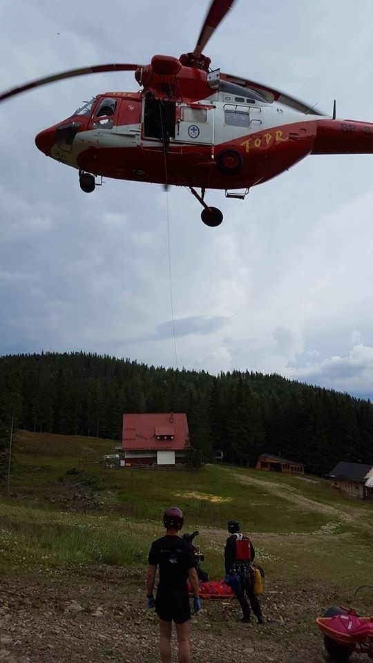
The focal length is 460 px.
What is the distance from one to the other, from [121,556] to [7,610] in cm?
463

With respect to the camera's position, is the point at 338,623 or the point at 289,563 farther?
the point at 289,563

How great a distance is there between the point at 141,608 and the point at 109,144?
9248 millimetres

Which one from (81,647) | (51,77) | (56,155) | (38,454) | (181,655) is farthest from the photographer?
(38,454)

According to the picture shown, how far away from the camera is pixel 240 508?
113ft

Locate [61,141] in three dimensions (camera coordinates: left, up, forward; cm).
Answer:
(292, 441, 1064)

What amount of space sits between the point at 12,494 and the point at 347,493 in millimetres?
37302

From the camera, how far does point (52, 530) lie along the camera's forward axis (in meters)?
13.1

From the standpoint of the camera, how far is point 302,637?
760cm

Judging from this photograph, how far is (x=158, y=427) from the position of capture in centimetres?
5562

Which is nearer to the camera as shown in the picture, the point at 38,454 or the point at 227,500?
the point at 227,500

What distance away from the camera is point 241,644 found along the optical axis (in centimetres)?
684

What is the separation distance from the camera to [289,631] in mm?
7844

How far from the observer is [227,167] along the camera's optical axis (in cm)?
1025

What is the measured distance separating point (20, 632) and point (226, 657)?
9.02ft

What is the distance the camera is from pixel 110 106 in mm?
10484

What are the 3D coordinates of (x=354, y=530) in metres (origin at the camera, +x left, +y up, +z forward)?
(-10.98, -13.01, 29.95)

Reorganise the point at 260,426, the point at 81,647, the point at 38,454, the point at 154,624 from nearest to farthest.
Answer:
the point at 81,647 < the point at 154,624 < the point at 38,454 < the point at 260,426

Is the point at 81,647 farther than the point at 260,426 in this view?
No

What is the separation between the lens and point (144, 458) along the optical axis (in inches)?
2128

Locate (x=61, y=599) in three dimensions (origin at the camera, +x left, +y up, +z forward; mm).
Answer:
(2043, -4385, 7488)

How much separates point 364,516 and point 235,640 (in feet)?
113

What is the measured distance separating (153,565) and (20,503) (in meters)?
26.6
